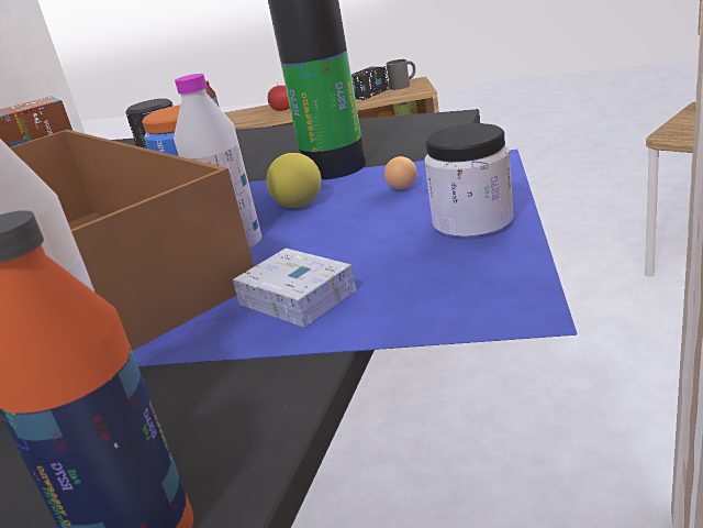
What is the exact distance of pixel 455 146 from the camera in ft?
2.059

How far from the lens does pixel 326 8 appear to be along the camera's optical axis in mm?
812

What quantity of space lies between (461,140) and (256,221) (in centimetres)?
24.7

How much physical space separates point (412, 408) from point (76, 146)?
1.182 metres

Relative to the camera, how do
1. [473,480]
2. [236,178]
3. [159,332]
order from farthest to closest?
[473,480], [236,178], [159,332]

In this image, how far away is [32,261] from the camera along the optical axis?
0.307m

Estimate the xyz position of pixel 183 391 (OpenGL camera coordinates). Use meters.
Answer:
(-0.130, -0.098, -0.518)

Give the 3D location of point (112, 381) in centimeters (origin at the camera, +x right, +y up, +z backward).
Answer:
(-11.6, -5.7, -32.6)

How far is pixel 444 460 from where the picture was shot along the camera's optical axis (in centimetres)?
159.9

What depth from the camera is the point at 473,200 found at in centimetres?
64.3

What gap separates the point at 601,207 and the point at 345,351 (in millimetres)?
2405

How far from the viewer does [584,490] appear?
4.760 feet

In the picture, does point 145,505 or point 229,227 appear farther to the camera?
point 229,227

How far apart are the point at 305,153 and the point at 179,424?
496 millimetres

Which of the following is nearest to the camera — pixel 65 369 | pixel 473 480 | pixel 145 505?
pixel 65 369

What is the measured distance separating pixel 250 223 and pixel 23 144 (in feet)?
1.135

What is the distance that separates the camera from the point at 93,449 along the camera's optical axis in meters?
0.326

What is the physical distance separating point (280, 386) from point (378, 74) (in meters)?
1.723

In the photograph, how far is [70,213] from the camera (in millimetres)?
912

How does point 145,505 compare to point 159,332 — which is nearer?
point 145,505

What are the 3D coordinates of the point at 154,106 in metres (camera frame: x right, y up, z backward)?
(-0.272, 0.218, -0.925)

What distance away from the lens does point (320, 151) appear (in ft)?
2.896

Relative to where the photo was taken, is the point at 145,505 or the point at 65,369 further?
the point at 145,505
